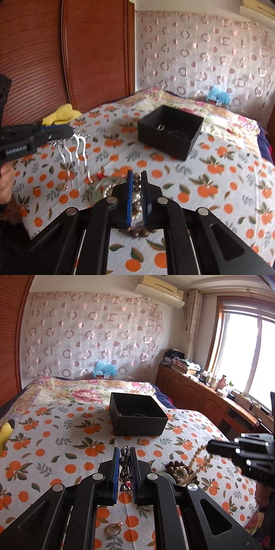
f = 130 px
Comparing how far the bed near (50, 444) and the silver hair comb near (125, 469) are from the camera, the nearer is the silver hair comb.
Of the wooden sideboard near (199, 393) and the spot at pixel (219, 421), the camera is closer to the spot at pixel (219, 421).
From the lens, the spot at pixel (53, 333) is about 1388 mm away.
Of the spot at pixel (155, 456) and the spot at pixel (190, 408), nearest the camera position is the spot at pixel (155, 456).
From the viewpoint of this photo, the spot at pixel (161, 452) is 287 mm away.
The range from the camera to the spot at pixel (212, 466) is 279 mm.
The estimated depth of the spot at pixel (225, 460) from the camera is 309 mm.
